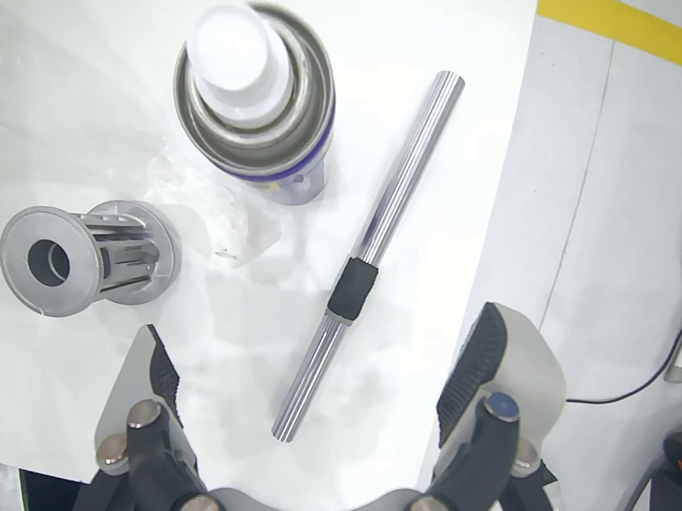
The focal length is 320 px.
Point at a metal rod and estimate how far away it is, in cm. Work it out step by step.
Location: (371, 257)
Endpoints: (280, 440), (455, 73)
Apparent span = sqrt((455 - 280)^2 + (440 - 73)^2) = 407 px
Physical span: about 23.5 cm
Depth = focal length * physical span / apparent span = 320 * 23.5 / 407 = 18.5 cm
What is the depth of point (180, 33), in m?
0.161
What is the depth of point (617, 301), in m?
0.802
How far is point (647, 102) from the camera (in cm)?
71.2
